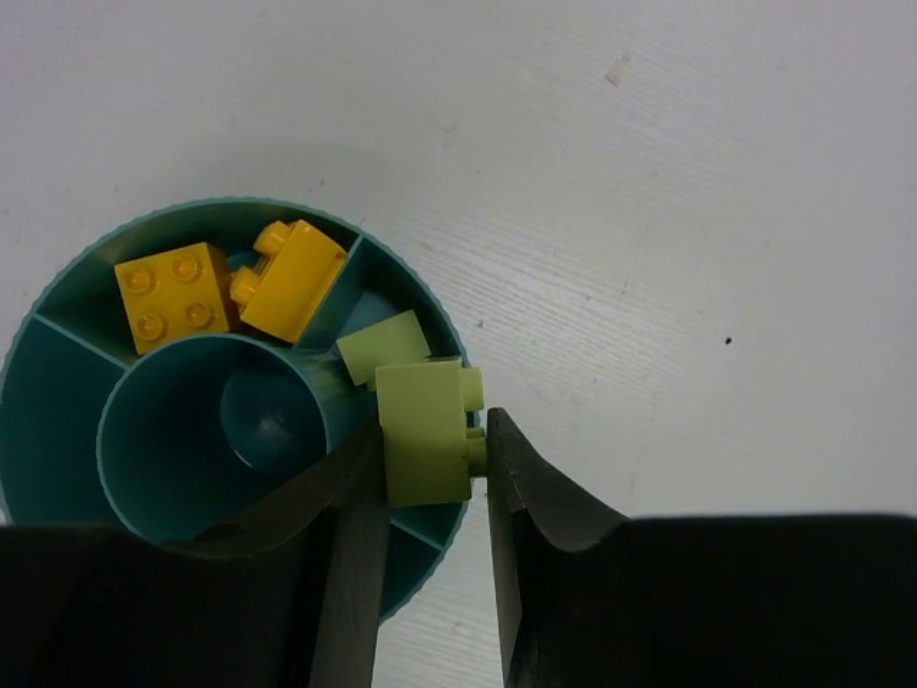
Which side should the yellow brick at pixel (x=278, y=294) be moved toward, right or left in this photo, to come in line with the gripper? right
Is the end effector offset to the left relative to the small green brick at pixel (x=390, y=343)? Answer yes or no. no
